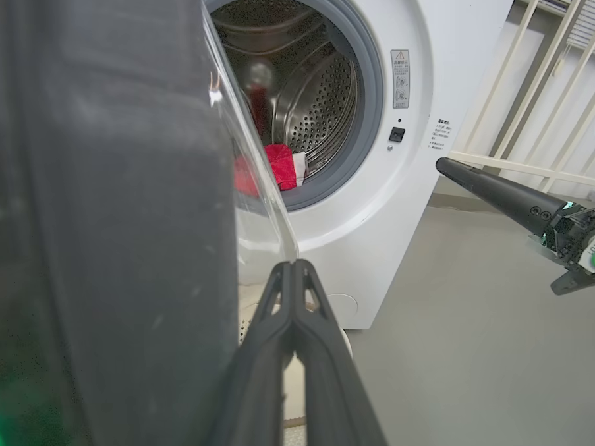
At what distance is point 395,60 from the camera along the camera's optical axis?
414 mm

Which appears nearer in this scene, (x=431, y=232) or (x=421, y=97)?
(x=421, y=97)

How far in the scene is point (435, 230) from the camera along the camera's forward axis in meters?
1.170

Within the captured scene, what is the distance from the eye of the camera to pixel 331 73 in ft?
2.193

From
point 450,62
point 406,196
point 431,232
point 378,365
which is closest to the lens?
point 450,62

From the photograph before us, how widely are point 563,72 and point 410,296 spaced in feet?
3.566

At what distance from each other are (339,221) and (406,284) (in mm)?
443

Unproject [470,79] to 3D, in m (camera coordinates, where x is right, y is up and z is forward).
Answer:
(0.237, 0.197, 0.427)

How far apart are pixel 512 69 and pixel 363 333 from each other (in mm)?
1174

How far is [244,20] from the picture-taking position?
23.05 inches

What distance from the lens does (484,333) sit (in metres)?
0.785

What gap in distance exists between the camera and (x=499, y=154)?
1.237 metres

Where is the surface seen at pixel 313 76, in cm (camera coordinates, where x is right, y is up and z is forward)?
(3.4, 31.3, 67.3)

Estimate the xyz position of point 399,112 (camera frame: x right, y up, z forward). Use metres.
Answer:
(0.147, 0.160, 0.457)

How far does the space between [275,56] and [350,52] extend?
0.928ft

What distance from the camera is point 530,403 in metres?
0.647

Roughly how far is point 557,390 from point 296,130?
0.811 meters

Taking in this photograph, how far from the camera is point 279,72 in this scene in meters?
0.674

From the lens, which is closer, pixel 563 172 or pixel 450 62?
pixel 450 62

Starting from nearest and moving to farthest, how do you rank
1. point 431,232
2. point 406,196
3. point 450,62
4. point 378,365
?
point 450,62
point 406,196
point 378,365
point 431,232

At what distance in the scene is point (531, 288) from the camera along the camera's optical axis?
989 mm

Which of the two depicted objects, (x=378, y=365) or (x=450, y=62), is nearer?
(x=450, y=62)

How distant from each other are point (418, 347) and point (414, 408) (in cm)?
14.4
